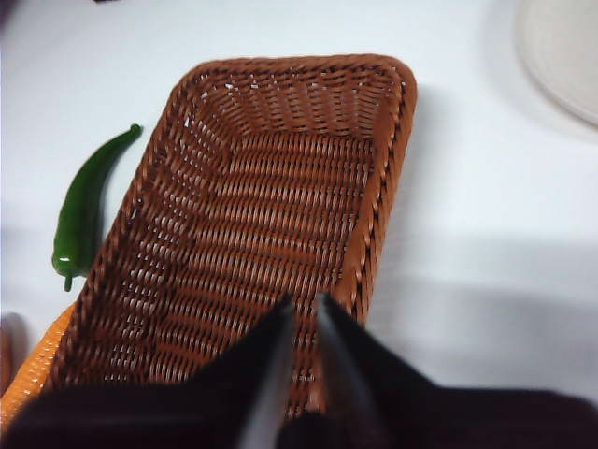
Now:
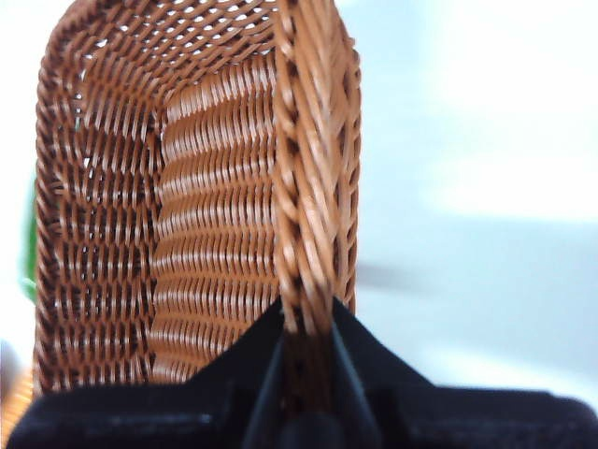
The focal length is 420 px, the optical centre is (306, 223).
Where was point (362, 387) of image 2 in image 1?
on the gripper
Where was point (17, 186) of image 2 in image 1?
[40, 186]
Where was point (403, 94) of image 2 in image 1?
hidden
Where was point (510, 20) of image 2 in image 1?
[452, 82]
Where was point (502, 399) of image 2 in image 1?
on the gripper
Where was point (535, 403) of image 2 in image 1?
on the gripper
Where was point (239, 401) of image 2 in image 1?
on the gripper
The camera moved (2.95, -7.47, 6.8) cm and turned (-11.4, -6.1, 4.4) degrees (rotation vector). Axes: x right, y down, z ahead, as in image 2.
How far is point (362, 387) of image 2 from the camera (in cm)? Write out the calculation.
Same point in image 1: it moves with the camera, so can't triangulate
Depth ≈ 7.9 cm
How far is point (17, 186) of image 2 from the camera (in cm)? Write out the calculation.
Same point in image 1: (40, 186)
Lens distortion: small
Corrected for the turn = (40, 186) rotated by (11.4, 6.1, -4.4) degrees = (87, 123)
Shift in x = 87 - 17 = 70 px
Pixels from centre = 87 - 306 = -219 px
Depth = (focal length * move right - pixels from centre * move ahead) / shift = (420 * 2.95 - (-219) * 6.8) / 70 = (1239 - (-1489.2)) / 70 = 2728.2 / 70 = 39.0 cm
